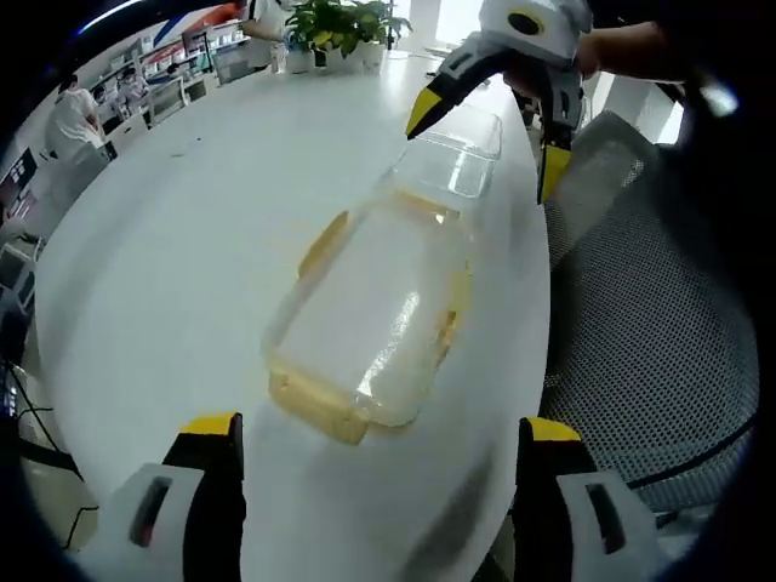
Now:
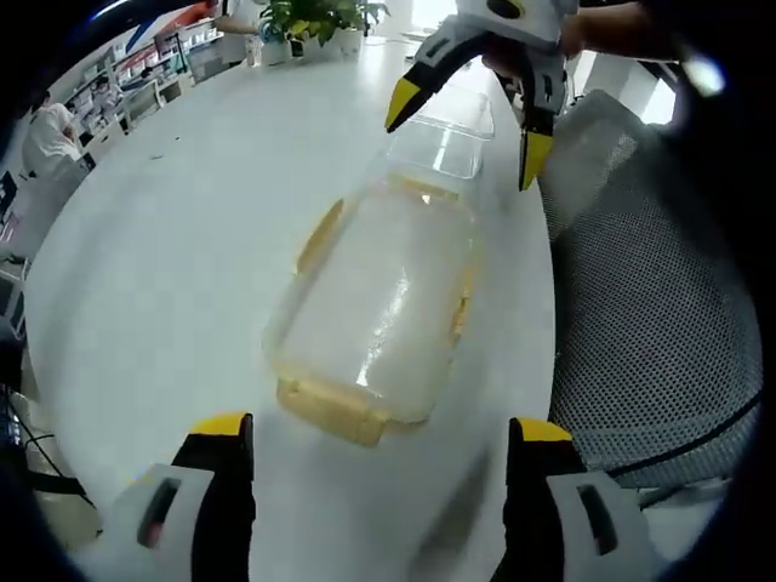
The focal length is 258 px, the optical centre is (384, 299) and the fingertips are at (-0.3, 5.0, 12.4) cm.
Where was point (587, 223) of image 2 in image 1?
[591, 244]
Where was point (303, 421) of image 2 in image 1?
[293, 416]
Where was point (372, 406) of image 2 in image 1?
[354, 406]
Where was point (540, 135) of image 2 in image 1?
[558, 148]
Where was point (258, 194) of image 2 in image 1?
[270, 201]
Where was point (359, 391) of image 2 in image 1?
[343, 390]
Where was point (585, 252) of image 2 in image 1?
[586, 273]
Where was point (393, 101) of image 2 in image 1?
[414, 109]
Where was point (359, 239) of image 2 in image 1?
[360, 251]
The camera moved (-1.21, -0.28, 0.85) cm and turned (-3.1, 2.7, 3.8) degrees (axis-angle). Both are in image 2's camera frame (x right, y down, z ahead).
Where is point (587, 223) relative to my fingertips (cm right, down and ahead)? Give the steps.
Same point in image 1: (591, 244)
Lens distortion: too large to triangulate
Estimated depth ~ 20.3 cm
Right of the camera ~ 21.8 cm
Down from the camera ~ -8.2 cm
From the fingertips = (right, down, depth) - fingertips = (21.8, -8.2, 20.3) - (-0.3, 5.0, 12.4) = (22.1, -13.2, 7.9) cm
Would the fingertips close on that exact spot? no
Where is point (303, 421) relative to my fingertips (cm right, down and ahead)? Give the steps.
Same point in image 1: (293, 416)
Lens distortion: too large to triangulate
Estimated depth ~ 13.0 cm
Right of the camera ~ -4.6 cm
Down from the camera ~ 6.9 cm
From the fingertips = (right, down, depth) - fingertips = (-4.6, 6.9, 13.0) - (-0.3, 5.0, 12.4) = (-4.3, 1.9, 0.6) cm
Would the fingertips close on that exact spot? no
